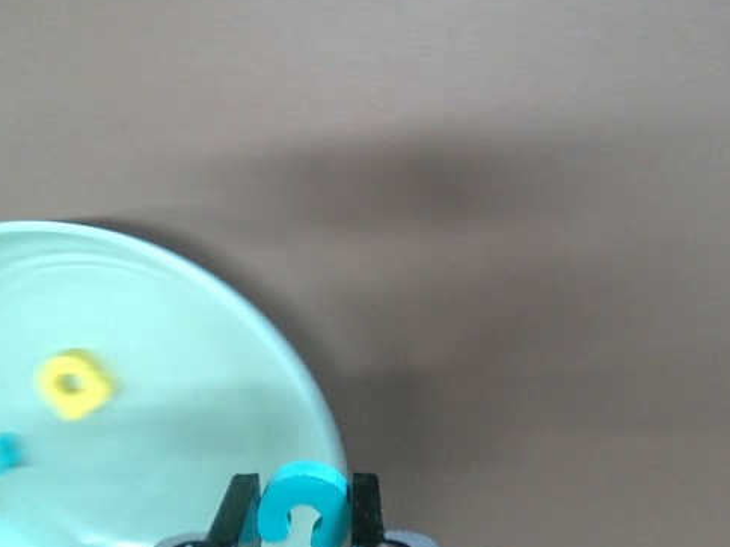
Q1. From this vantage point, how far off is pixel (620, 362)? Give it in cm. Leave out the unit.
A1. 21

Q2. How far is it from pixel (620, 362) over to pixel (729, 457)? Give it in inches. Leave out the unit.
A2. 2

